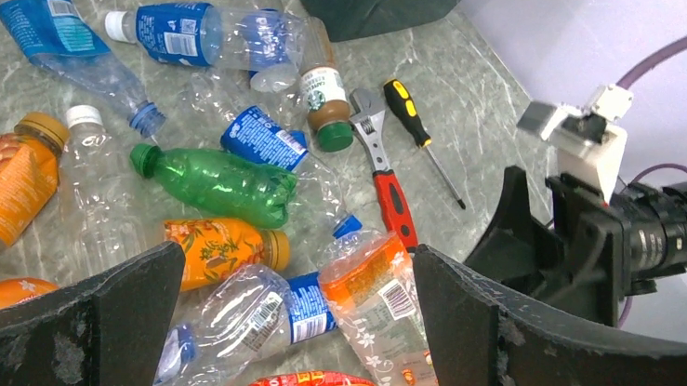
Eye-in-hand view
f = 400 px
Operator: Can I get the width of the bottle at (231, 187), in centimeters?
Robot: 5.7
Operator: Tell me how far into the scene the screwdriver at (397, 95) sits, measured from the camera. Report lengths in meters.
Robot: 0.537
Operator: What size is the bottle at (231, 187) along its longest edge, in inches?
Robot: 6.2
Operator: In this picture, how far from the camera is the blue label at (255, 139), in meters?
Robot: 0.400
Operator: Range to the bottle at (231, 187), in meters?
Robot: 0.364
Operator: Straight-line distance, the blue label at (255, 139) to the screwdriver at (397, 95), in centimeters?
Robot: 23.3
